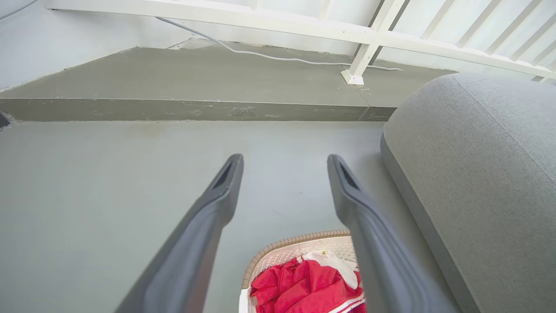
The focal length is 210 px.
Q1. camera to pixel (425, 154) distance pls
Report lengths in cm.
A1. I'd say 44.8 centimetres.

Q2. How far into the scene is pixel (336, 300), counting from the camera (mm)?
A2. Somewhere near 340 millimetres.

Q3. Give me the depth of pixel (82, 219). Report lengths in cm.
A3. About 39.0 centimetres from the camera.

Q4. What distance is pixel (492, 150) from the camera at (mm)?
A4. I'd estimate 343 millimetres.

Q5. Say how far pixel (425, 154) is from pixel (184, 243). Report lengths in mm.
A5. ~519 millimetres

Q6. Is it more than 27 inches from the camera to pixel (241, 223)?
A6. no

